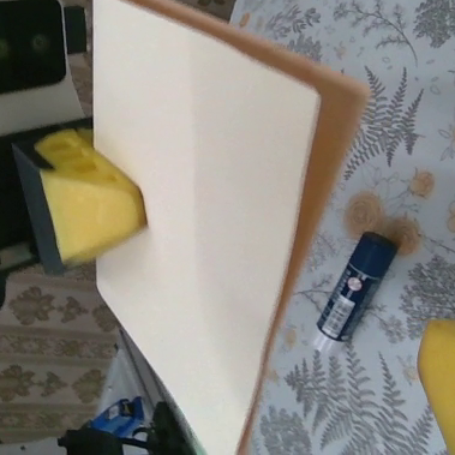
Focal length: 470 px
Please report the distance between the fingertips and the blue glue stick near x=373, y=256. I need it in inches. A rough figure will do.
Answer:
The Euclidean distance from the gripper fingertips to the blue glue stick near x=373, y=256 is 11 inches.
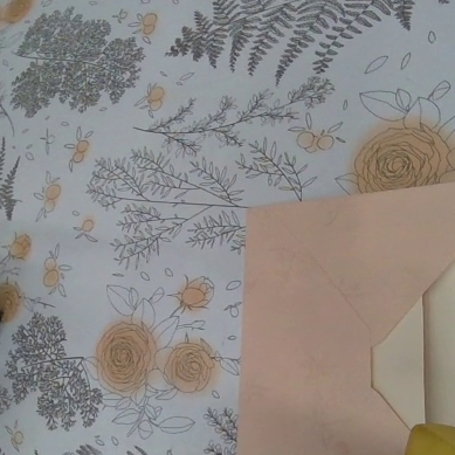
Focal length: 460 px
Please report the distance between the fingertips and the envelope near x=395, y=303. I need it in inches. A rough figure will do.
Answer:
The Euclidean distance from the gripper fingertips to the envelope near x=395, y=303 is 6 inches.
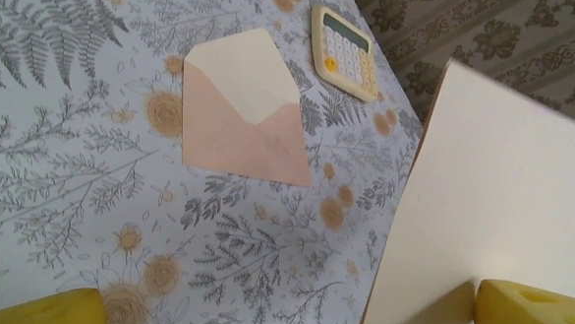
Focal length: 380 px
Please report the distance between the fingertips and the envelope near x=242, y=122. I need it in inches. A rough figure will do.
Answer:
The Euclidean distance from the gripper fingertips to the envelope near x=242, y=122 is 13 inches.
